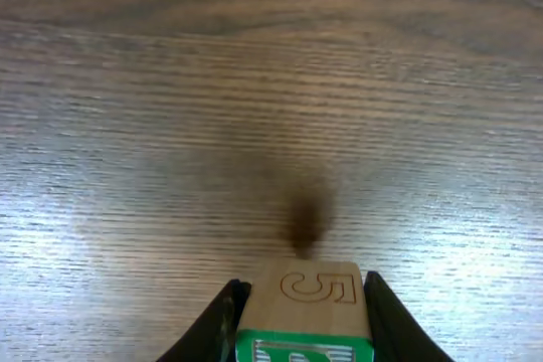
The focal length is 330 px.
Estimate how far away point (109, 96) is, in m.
0.092
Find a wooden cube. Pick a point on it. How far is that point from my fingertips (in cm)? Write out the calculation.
Where the fingertips would meet: pixel (292, 296), depth ≈ 9.5 cm
Wooden cube: pixel (303, 322), depth ≈ 7.2 cm
Ahead = object depth − fingertip depth = 7.2 − 9.5 = -2.3 cm
Right of the fingertips ≈ 0.2 cm
Down from the fingertips ≈ -0.3 cm
Straight-line distance = √(ahead² + right² + down²) = √((-2.3)² + 0.2² + (-0.3)²) = 2.3 cm
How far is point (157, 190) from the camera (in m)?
0.103
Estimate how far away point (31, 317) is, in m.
0.121
